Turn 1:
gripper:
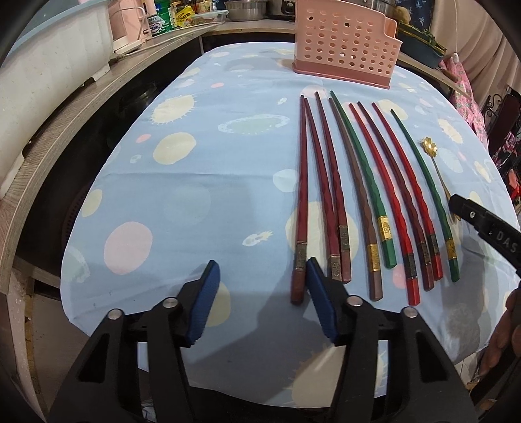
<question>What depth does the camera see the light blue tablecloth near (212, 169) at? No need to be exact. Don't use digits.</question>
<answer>seven inches</answer>
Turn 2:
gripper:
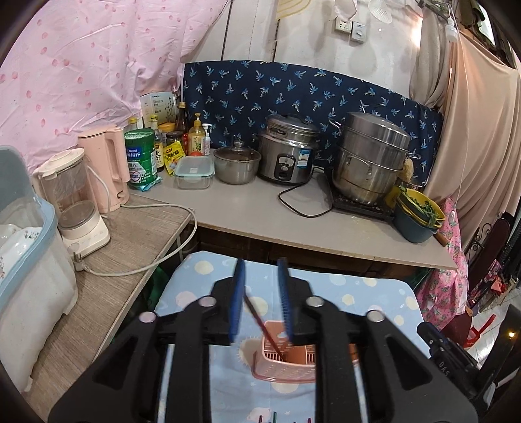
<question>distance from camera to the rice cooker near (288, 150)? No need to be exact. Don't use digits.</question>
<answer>twenty-nine inches</answer>
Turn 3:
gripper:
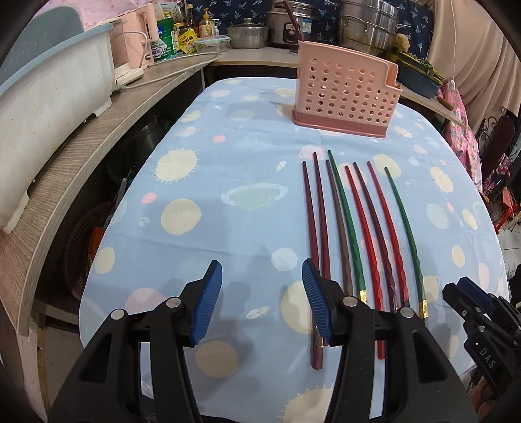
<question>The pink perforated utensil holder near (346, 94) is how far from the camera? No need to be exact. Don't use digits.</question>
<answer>ten inches</answer>
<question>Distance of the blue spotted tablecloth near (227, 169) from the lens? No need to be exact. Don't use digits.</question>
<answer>ten inches</answer>
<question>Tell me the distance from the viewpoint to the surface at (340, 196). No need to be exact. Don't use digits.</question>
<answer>nine inches</answer>
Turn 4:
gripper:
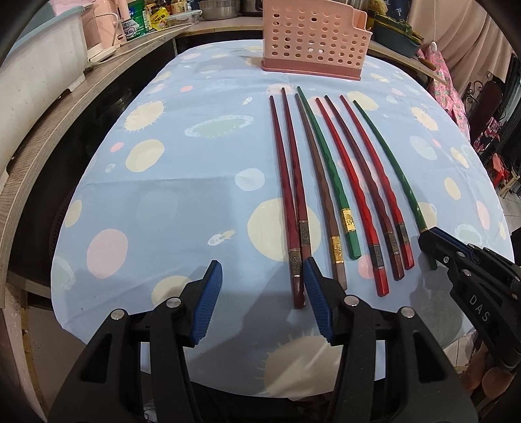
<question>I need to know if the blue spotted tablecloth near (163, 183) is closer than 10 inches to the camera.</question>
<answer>yes</answer>
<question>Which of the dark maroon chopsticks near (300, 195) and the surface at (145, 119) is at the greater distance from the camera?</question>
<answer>the surface at (145, 119)</answer>
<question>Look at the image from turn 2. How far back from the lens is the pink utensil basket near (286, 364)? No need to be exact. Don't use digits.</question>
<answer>eight inches</answer>
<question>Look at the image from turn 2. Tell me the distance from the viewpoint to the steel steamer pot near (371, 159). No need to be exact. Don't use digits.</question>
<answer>twenty-four inches</answer>
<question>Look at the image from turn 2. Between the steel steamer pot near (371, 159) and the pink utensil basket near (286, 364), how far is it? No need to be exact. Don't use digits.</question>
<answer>twenty-six inches</answer>
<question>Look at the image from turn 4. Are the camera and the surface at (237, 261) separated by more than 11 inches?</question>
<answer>no</answer>
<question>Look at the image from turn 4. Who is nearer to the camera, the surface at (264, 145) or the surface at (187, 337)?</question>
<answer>the surface at (187, 337)</answer>
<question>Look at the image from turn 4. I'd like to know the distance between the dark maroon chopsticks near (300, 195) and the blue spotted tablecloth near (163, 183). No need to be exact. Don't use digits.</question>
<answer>five inches</answer>
